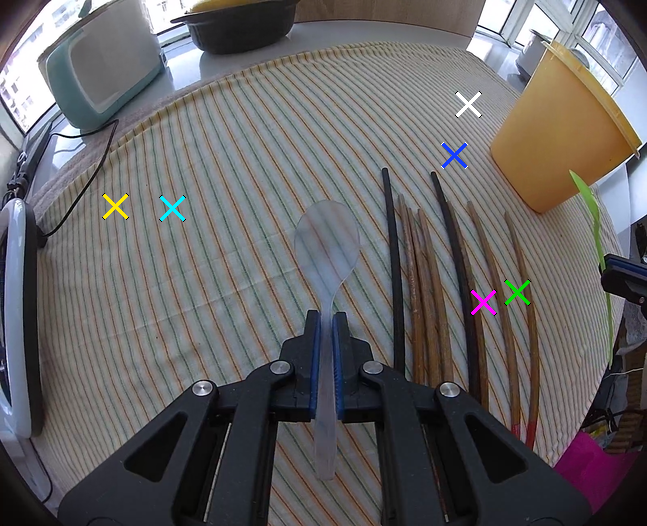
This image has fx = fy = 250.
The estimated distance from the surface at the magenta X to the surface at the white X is 0.23 m.
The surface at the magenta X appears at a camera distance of 0.14 m.
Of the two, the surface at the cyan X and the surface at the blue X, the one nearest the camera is the surface at the cyan X.
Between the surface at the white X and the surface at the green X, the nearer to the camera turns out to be the surface at the green X.
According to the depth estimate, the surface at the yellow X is 0.14 m from the camera.
